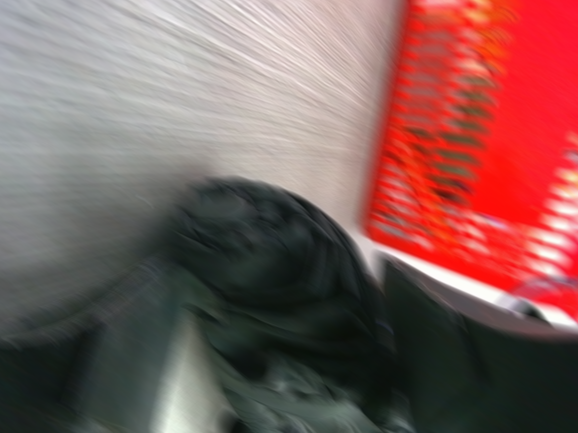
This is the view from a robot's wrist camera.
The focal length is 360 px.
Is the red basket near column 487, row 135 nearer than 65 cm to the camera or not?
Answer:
Yes
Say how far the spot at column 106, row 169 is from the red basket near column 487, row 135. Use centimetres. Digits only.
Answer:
37.0
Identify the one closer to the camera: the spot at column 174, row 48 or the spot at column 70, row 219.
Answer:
spot at column 70, row 219
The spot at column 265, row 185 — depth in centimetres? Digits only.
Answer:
14.5
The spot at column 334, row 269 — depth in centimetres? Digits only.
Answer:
12.3
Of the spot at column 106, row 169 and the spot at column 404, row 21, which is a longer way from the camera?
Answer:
spot at column 404, row 21
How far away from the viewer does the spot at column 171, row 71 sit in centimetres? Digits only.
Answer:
12.4
